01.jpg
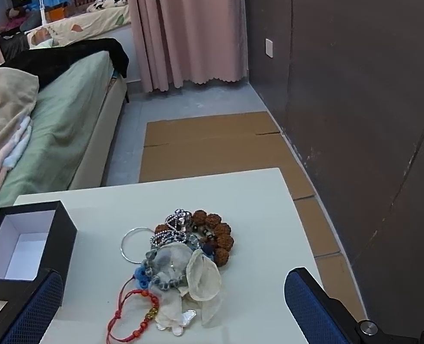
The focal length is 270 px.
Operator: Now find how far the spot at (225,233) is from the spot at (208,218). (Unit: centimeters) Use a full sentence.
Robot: The segment joining the spot at (208,218) and the spot at (225,233) has a length of 3 centimetres.
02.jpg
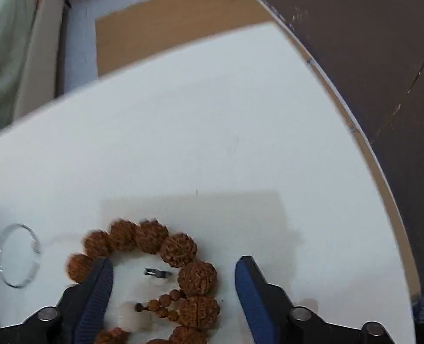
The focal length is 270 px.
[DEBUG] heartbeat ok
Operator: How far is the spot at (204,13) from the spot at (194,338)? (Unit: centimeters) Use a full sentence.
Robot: Measured in 3D, the distance from the spot at (204,13) to the spot at (194,338) is 104 centimetres.
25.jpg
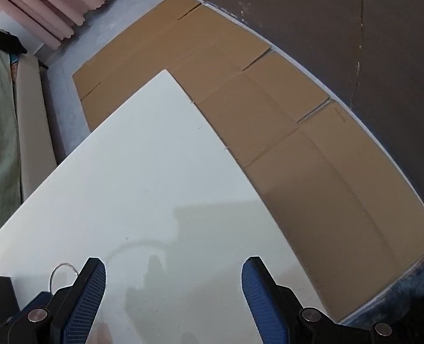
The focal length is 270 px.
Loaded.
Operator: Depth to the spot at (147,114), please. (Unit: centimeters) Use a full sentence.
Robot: The distance between the lens and the spot at (147,114) is 23 centimetres.
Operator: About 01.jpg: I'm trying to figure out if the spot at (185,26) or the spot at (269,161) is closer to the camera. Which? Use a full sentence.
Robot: The nearer to the camera, of the spot at (185,26) and the spot at (269,161), is the spot at (269,161).
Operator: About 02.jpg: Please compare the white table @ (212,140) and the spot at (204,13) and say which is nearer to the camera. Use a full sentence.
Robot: Between the white table @ (212,140) and the spot at (204,13), the one more in the foreground is the white table @ (212,140).
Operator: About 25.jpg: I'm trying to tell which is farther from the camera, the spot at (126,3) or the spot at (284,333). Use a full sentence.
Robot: Of the spot at (126,3) and the spot at (284,333), the camera is farther from the spot at (126,3).
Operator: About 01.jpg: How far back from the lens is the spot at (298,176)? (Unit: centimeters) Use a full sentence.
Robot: Looking through the camera, the spot at (298,176) is about 103 centimetres away.
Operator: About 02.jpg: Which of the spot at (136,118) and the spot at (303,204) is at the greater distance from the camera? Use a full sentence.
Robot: From the camera's viewpoint, the farther of the spot at (136,118) and the spot at (303,204) is the spot at (136,118).
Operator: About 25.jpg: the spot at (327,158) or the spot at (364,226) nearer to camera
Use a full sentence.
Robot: Between the spot at (327,158) and the spot at (364,226), the one that comes first in depth is the spot at (364,226).
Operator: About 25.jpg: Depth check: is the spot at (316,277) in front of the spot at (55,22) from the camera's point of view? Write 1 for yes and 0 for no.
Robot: 1
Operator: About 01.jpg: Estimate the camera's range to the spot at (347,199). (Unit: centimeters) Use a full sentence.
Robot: The estimated depth of the spot at (347,199) from the camera is 75 centimetres.
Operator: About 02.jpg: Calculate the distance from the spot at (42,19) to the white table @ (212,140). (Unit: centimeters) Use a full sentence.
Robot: As the crow flies, the spot at (42,19) to the white table @ (212,140) is 97 centimetres.
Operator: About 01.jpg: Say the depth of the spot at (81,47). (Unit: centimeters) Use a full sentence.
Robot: In camera coordinates, the spot at (81,47) has a depth of 108 centimetres.
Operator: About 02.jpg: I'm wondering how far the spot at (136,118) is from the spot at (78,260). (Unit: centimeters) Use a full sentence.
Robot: The straight-line distance between the spot at (78,260) and the spot at (136,118) is 10 centimetres.
